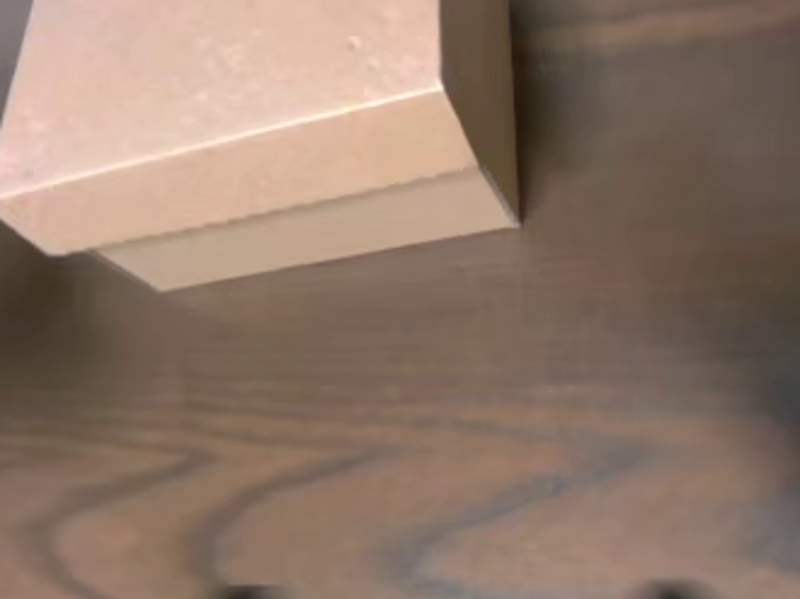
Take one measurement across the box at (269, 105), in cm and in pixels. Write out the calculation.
Actual span: about 20.6 cm
Endpoints: (8, 105), (512, 105)
Apparent span = 512 - 8 = 504 px
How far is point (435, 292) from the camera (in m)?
0.347
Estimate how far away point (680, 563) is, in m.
0.276
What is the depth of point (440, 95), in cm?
25.2
